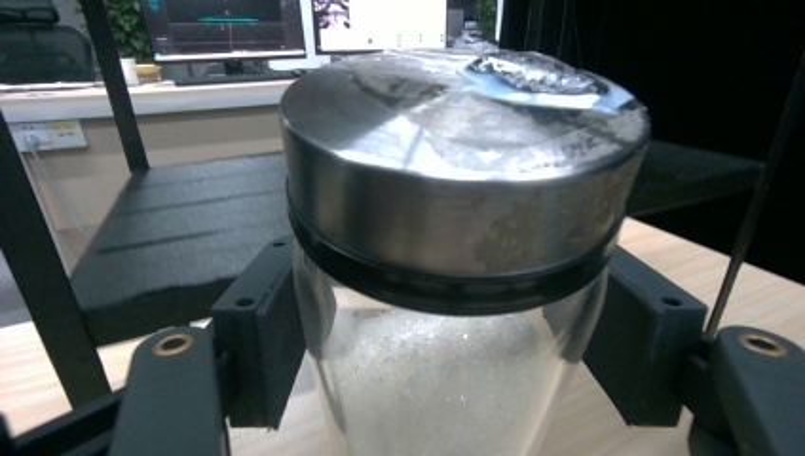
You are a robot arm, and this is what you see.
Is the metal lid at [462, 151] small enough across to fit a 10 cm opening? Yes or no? yes
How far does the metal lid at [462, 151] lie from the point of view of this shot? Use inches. Its depth is about 2.2 in.
